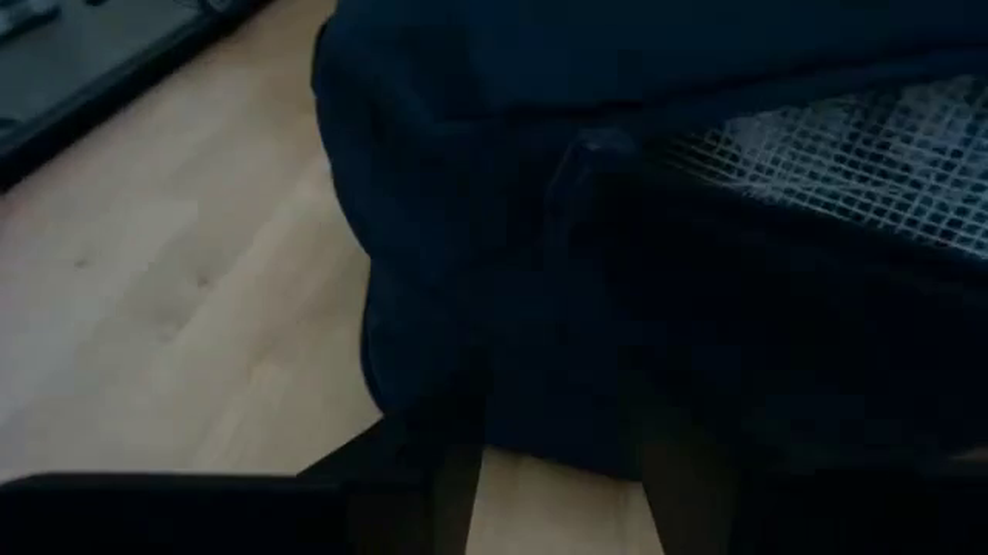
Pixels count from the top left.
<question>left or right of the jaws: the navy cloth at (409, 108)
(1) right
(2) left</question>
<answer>(2) left</answer>
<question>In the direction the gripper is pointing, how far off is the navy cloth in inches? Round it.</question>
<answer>2 inches</answer>
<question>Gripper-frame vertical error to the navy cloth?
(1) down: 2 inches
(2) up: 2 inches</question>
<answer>(2) up: 2 inches</answer>
